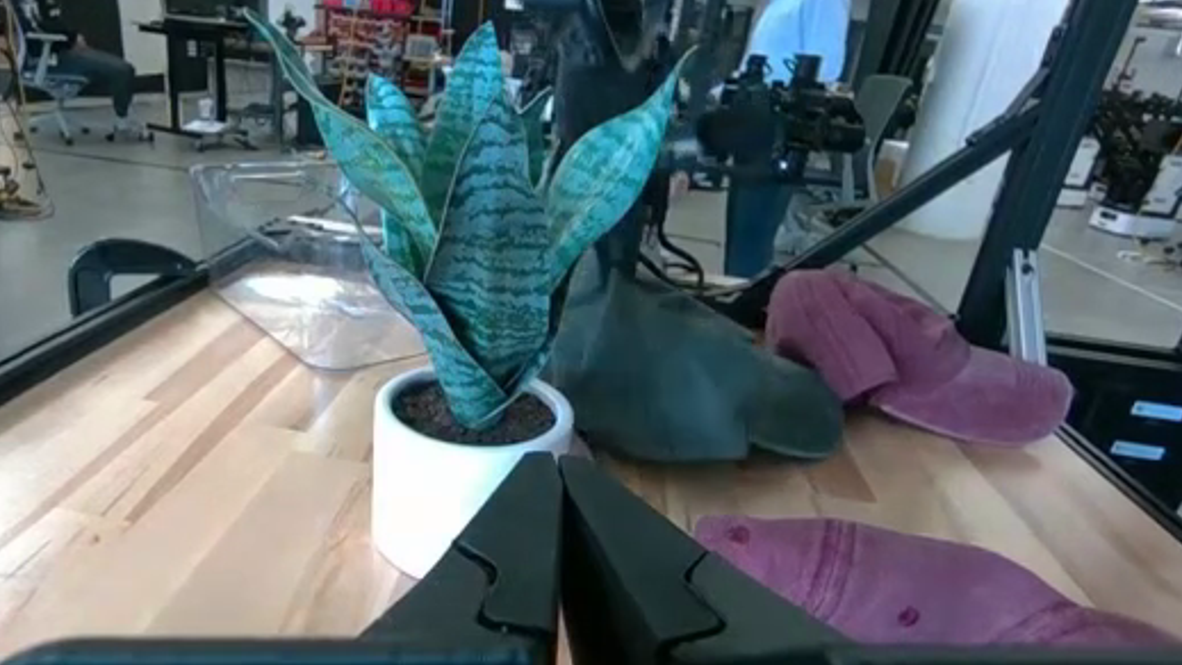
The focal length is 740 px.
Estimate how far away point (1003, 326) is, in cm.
73.6
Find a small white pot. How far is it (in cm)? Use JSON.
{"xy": [438, 477], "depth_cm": 34.0}
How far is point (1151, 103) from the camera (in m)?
3.649
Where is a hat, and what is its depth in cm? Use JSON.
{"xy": [889, 351], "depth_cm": 58.7}
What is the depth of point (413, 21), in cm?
379.3
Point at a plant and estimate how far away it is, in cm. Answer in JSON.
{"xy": [493, 231], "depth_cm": 30.2}
